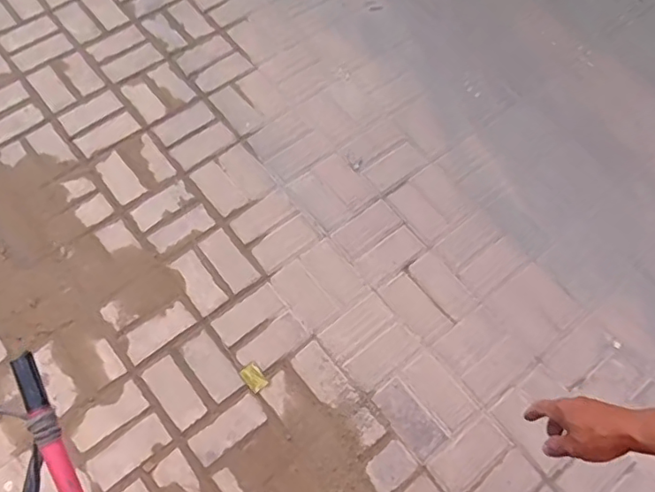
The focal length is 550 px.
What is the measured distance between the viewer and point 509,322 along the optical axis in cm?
146.8

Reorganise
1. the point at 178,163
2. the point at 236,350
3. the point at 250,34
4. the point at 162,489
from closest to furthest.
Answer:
1. the point at 162,489
2. the point at 236,350
3. the point at 178,163
4. the point at 250,34

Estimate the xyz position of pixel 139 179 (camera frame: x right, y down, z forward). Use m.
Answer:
(-0.551, -0.195, 1.611)

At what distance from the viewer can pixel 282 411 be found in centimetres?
136.1

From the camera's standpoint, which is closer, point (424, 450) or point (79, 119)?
point (424, 450)

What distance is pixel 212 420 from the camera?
1.34 m

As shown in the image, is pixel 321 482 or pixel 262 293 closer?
pixel 321 482

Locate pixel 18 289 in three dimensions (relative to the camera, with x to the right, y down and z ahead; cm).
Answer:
(-82.2, 11.6, 146.2)

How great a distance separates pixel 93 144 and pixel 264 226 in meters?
0.60

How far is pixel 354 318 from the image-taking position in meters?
1.47

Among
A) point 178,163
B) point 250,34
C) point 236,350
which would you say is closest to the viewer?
point 236,350

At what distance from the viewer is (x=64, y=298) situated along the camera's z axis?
4.782ft

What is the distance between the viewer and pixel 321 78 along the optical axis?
177.4 centimetres

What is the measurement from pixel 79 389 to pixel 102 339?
0.430 ft

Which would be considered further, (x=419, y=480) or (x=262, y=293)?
(x=262, y=293)

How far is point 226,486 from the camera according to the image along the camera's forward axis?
129.0 cm

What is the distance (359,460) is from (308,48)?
129.3 cm

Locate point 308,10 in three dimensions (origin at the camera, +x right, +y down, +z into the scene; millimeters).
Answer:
(-64, -819, 1913)

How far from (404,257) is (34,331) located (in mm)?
990

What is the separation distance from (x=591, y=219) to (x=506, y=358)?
566 millimetres

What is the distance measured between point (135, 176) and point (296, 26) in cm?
76.5

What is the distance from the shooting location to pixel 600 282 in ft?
5.17

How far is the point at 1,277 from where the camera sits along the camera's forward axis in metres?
1.47
